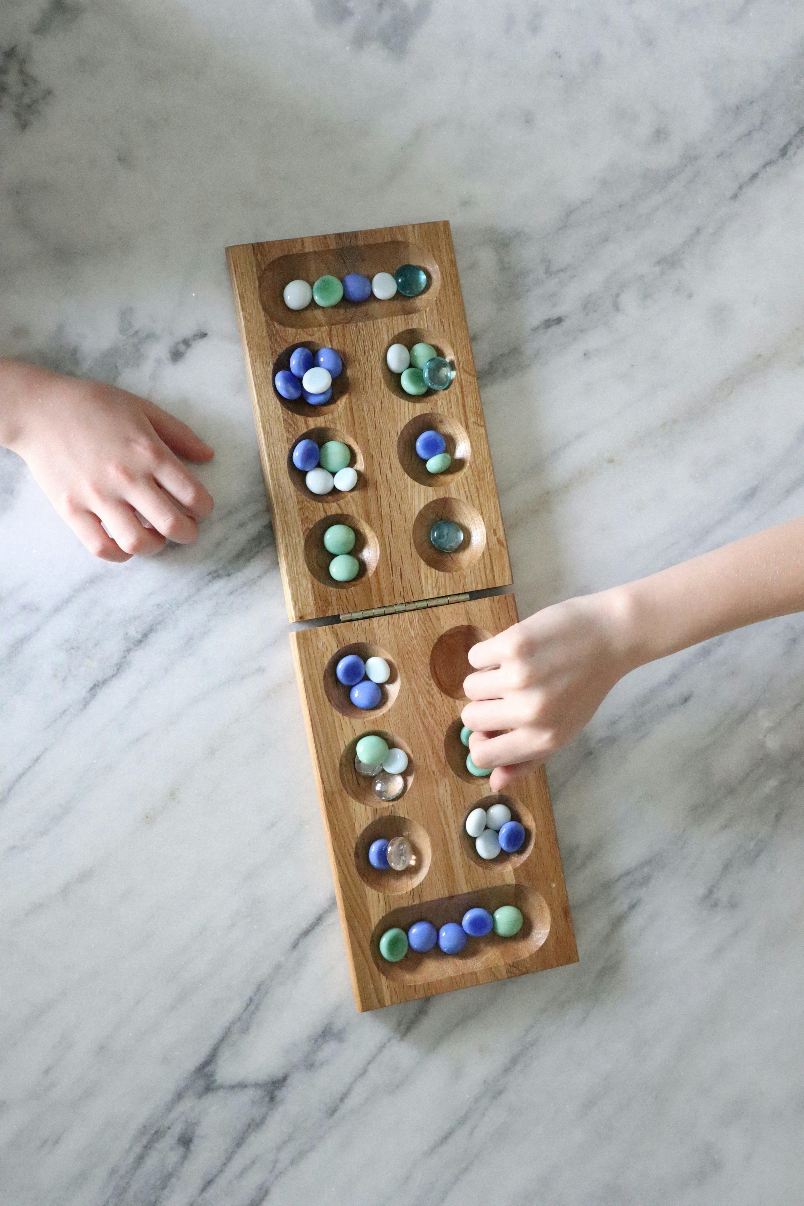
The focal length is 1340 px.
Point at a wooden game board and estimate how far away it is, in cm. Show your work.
Position in the image: (396, 608)
Endpoints: (341, 234), (456, 982)
Size in pixels = √((456 - 341)² + (982 - 234)²) = 757 px
Actual size ≈ 42.5 cm
Depth = focal length · actual size / size in pixels = 1340 · 42.5 / 757 = 75.2 cm
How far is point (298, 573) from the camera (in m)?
0.746
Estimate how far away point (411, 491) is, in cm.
75.7
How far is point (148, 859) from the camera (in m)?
0.757
